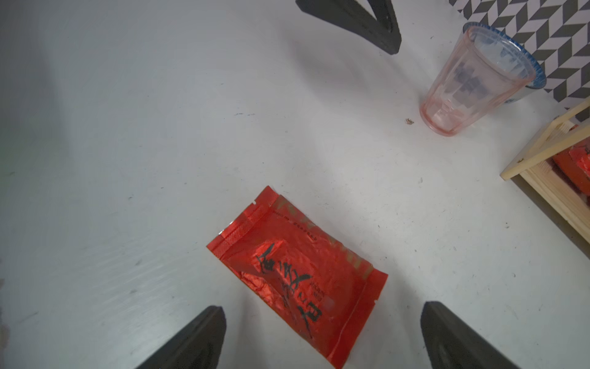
Measured from the camera, the closer of point [269, 85] and point [103, 95] is point [103, 95].
The estimated depth of point [83, 282] from the camera is 0.11m.
Between point [156, 75] and point [249, 208], the greater distance from the camera belongs to point [156, 75].
The distance between the lens and point [433, 271] is 0.17m.
Along the camera's viewing axis, point [367, 220] is 0.17m out.
The estimated distance from point [367, 220] to point [83, 282] is 0.18m.
